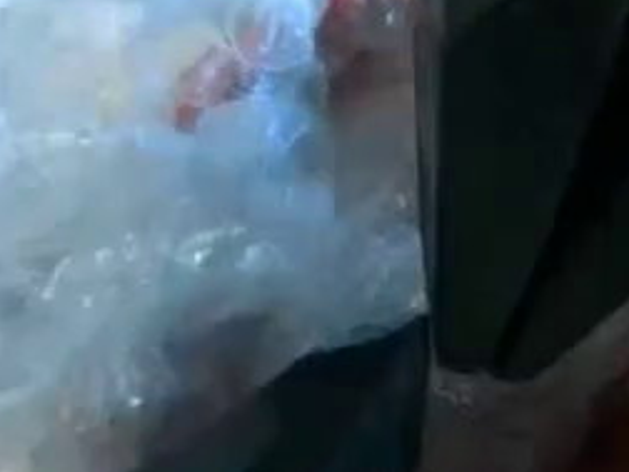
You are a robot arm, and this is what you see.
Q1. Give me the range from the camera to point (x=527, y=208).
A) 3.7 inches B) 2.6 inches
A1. B) 2.6 inches

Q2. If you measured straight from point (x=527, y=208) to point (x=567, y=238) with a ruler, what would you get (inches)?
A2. 0.2 inches

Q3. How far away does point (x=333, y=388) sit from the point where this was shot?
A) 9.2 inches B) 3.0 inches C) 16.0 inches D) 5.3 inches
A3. B) 3.0 inches

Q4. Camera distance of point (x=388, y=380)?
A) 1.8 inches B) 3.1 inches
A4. B) 3.1 inches

